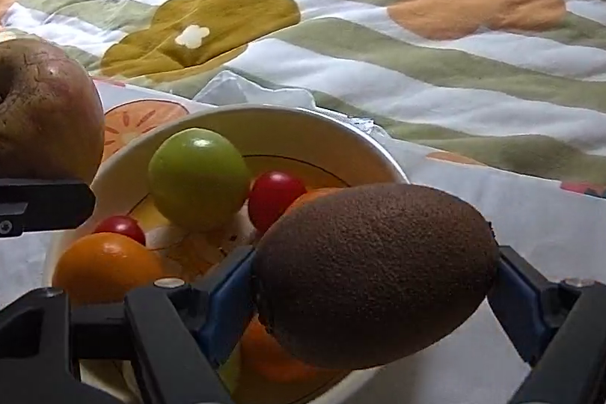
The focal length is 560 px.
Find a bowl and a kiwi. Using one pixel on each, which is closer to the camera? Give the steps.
Bowl: pixel (310, 145), depth ~ 33.1 cm
Kiwi: pixel (369, 273), depth ~ 11.3 cm
Depths: 11.3 < 33.1
Closer to the camera: kiwi
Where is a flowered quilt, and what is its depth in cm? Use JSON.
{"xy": [577, 34], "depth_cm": 73.1}
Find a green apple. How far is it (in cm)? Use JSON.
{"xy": [198, 179], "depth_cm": 28.1}
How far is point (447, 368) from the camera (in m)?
0.247
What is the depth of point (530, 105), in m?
0.630
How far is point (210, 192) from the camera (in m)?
0.281
